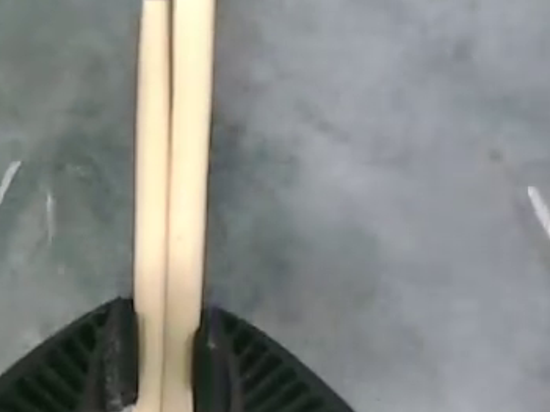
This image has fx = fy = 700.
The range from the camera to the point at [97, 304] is 130 millimetres.
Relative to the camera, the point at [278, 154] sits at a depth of 122 millimetres.
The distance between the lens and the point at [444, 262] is 133 millimetres.
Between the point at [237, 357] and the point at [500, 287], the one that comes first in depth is the point at [237, 357].
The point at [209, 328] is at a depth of 120 millimetres.
